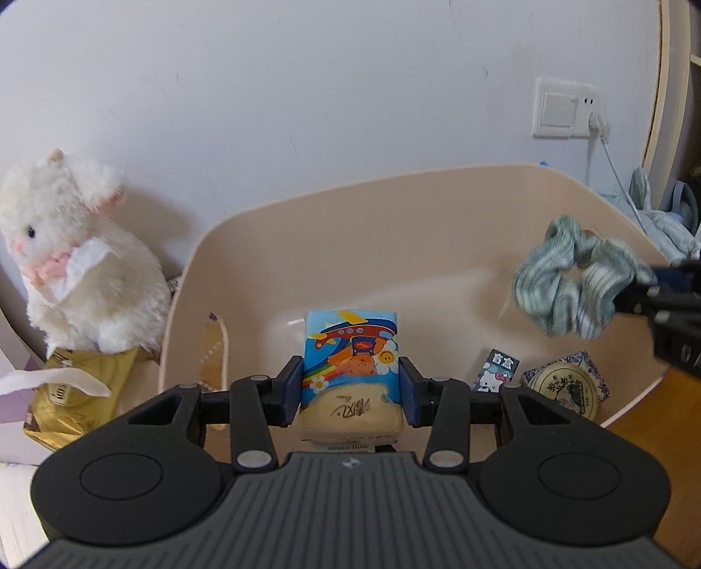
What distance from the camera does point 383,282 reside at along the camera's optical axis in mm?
291

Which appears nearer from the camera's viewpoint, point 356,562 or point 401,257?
point 356,562

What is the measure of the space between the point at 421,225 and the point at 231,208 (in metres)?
0.212

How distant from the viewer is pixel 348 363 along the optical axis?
0.466 feet

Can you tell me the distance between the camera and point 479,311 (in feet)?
0.920

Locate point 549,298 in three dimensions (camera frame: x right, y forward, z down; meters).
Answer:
(0.108, 0.156, 0.007)

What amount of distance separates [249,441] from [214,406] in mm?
31

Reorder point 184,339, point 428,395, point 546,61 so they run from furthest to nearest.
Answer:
1. point 546,61
2. point 184,339
3. point 428,395

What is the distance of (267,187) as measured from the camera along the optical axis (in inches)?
13.42

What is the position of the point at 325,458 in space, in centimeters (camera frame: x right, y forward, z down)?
(-0.5, 6.1, 3.6)

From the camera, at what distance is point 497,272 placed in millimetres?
302

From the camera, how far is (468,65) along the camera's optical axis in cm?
29.4

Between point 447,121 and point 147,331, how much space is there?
394 millimetres

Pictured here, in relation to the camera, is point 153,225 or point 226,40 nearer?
point 226,40

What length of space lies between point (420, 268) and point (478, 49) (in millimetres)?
269

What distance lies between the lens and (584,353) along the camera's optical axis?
201 mm

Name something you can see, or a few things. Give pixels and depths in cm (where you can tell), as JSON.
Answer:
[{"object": "small Hello Kitty box", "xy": [494, 371], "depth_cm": 20.8}, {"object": "round gold tin", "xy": [565, 387], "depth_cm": 17.1}, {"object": "beige plastic bin", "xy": [395, 211], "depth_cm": 24.7}, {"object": "colourful tissue pack", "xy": [350, 371], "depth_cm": 14.0}, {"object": "white plush cat", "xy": [74, 267], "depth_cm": 19.8}, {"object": "gold packet", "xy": [74, 393]}]

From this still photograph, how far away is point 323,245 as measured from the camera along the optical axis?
0.832 feet
